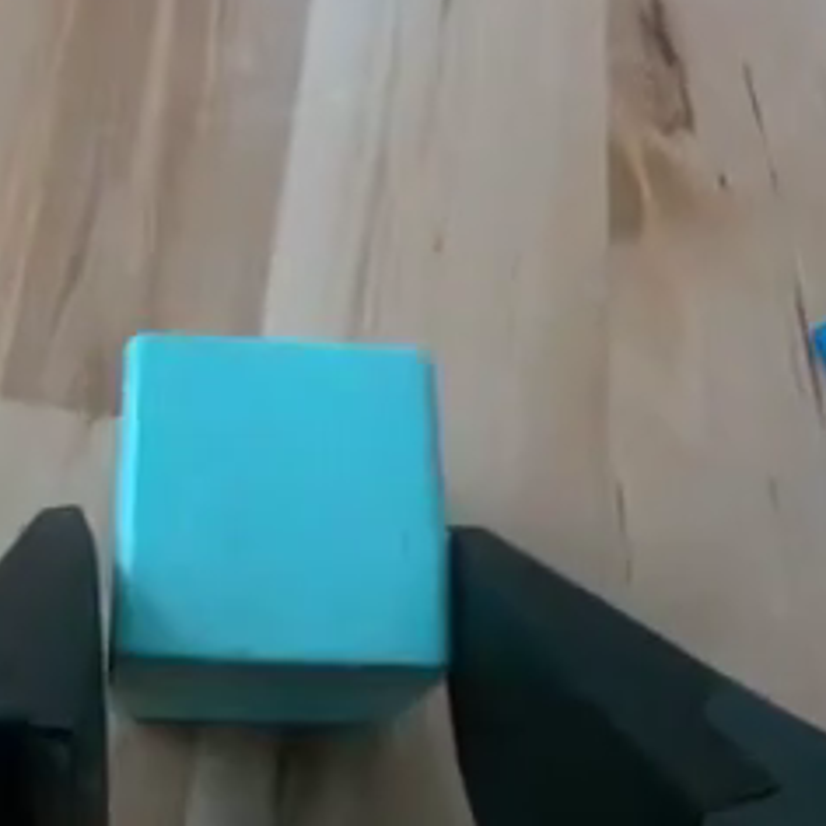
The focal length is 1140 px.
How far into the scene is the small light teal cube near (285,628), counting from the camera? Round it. Estimated at 9 cm.
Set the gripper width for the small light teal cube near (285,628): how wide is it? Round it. Maybe 3 cm.
